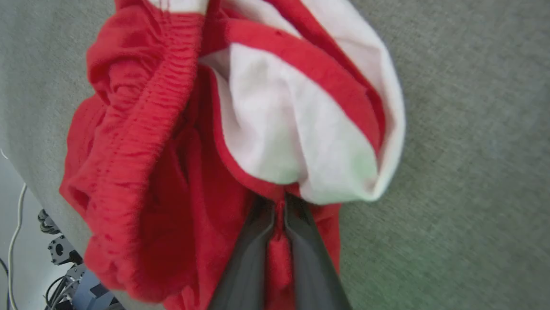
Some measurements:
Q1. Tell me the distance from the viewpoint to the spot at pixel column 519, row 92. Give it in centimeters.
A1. 8 cm

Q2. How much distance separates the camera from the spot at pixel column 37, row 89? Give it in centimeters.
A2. 17 cm

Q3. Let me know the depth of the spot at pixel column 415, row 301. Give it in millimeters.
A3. 95 mm

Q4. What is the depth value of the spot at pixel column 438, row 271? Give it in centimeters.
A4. 9 cm

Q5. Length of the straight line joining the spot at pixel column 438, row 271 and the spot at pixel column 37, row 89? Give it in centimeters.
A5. 27 cm

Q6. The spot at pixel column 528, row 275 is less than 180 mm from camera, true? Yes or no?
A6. Yes

